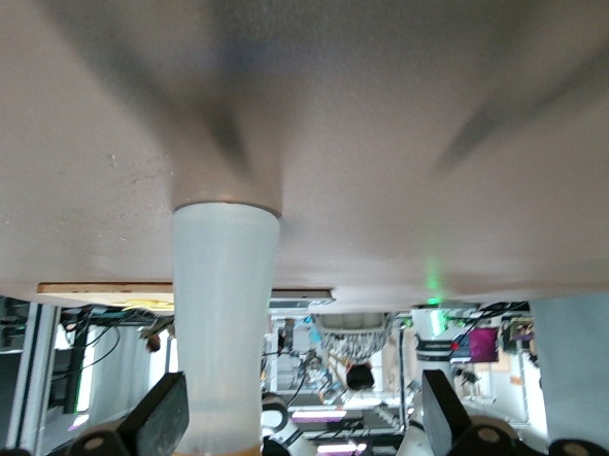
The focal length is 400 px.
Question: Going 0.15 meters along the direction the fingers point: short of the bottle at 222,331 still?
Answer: No

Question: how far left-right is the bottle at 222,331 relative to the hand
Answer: 0.053 meters left

